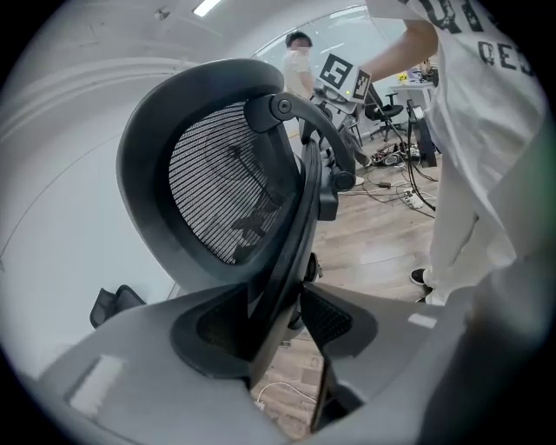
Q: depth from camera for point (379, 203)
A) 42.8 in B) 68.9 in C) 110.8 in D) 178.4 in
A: A
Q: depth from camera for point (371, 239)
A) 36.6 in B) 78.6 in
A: A
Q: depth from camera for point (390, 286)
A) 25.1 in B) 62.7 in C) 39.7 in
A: A
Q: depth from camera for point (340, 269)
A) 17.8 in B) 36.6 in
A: B
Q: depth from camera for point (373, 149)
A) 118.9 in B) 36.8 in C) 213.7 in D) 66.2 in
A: D
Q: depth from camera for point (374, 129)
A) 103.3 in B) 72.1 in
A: B
